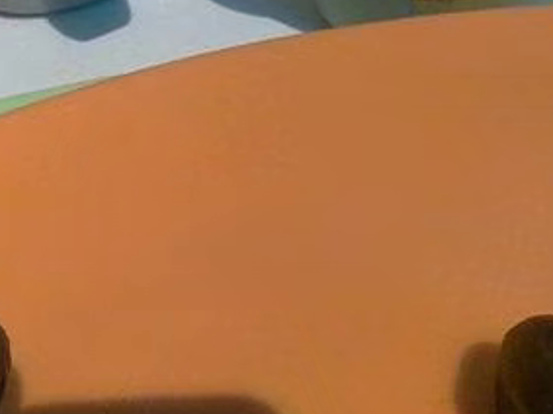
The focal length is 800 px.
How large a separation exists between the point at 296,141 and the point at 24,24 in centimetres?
11.8

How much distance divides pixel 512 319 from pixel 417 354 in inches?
0.55

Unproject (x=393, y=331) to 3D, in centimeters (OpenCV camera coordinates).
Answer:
(1.6, 1.7, 11.2)

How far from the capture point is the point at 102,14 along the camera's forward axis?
0.214 metres

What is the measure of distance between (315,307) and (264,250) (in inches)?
0.50

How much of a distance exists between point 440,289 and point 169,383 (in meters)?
0.041

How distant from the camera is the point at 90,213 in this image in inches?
5.10

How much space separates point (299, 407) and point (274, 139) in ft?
0.160

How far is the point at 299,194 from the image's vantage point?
5.04 inches

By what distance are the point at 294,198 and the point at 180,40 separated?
0.089 metres

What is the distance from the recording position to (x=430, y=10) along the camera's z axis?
167 mm

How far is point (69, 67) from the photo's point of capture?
0.666 ft

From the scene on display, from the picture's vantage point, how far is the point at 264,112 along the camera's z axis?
140mm

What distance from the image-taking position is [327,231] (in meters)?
0.123

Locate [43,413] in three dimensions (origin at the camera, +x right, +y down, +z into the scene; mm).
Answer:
(-33, 29, 107)

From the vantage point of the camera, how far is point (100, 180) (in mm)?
133

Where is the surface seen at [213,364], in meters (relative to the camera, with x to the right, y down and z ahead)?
(-0.009, 0.022, 0.111)

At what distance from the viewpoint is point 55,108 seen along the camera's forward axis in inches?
5.71
